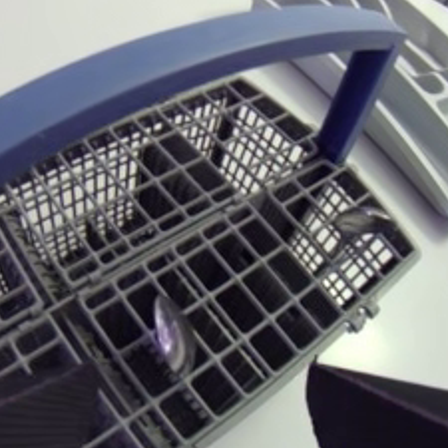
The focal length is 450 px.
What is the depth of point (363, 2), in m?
0.544
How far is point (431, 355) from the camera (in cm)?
32.0
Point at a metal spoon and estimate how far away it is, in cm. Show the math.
Pixel: (164, 337)
Endpoints: (155, 300), (190, 369)
Apparent size = √((190 - 155)² + (369 - 300)²) = 77 px
Actual size ≈ 3.0 cm
Depth = focal length · actual size / apparent size = 450 · 3.0 / 77 = 17.5 cm
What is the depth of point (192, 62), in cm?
10.9
